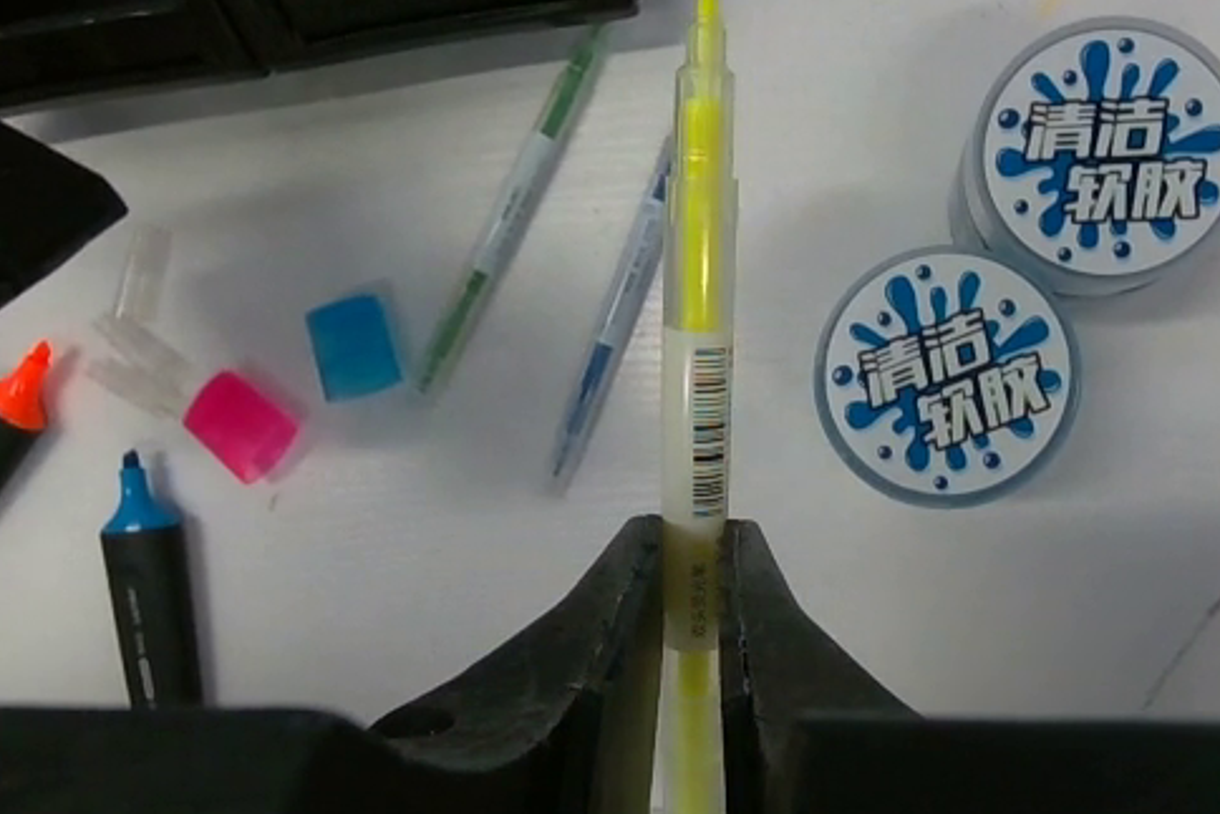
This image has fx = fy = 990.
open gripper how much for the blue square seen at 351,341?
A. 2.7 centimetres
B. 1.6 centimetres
A.
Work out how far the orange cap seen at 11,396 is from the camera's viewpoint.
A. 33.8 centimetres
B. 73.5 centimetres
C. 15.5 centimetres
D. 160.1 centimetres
A.
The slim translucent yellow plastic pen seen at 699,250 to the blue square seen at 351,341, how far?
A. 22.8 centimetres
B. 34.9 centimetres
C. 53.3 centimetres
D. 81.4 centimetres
A.
